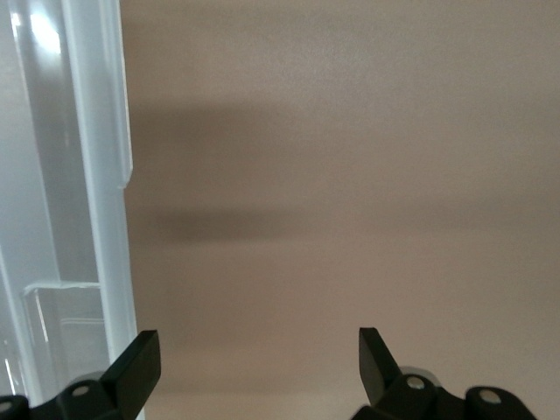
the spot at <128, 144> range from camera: 149 millimeters
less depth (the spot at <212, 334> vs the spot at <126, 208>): the spot at <126, 208>
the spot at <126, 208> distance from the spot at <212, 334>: 166 millimeters
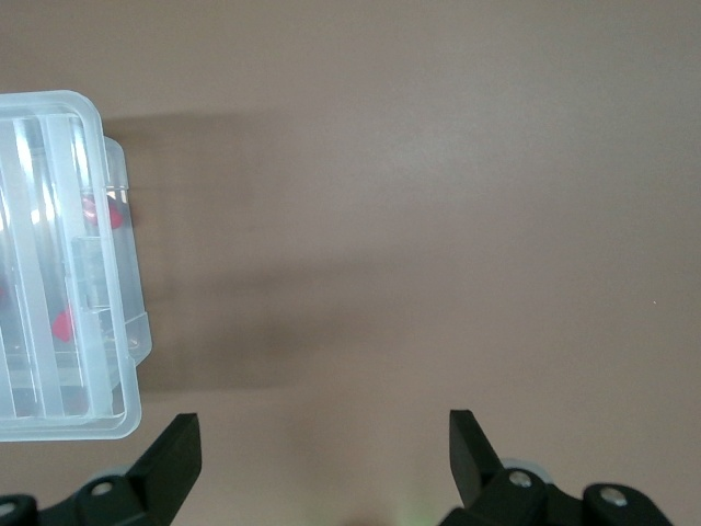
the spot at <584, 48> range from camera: 568 millimeters
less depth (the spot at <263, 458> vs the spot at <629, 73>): the spot at <629, 73>
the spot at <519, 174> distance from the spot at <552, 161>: 48 millimeters
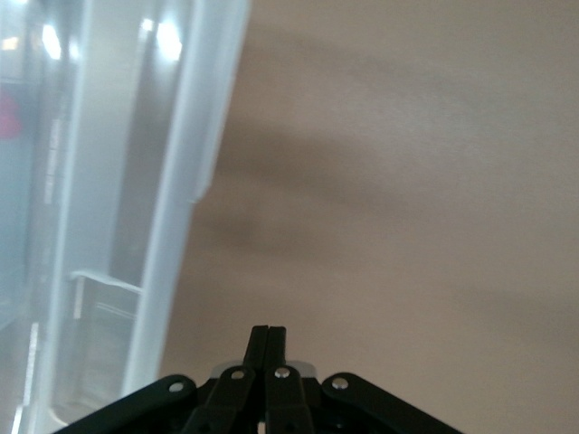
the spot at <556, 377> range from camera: 313 millimeters
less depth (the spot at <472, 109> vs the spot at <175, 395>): the spot at <175, 395>
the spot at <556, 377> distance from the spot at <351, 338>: 185 millimeters
